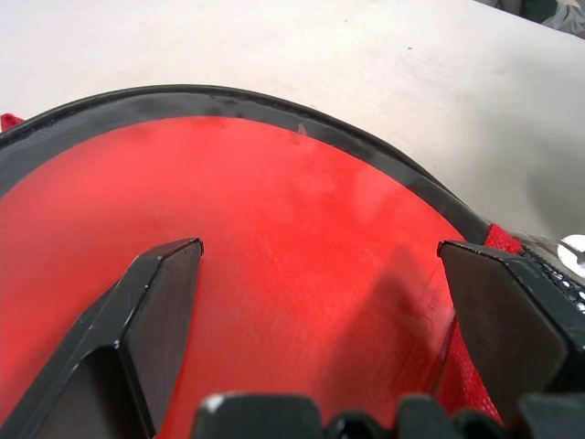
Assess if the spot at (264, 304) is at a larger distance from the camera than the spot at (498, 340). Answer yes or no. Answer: yes
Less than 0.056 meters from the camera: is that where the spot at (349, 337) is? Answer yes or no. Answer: no
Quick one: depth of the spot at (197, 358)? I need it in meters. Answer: 0.093 meters
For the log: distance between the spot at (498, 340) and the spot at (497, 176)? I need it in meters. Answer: 0.153 meters
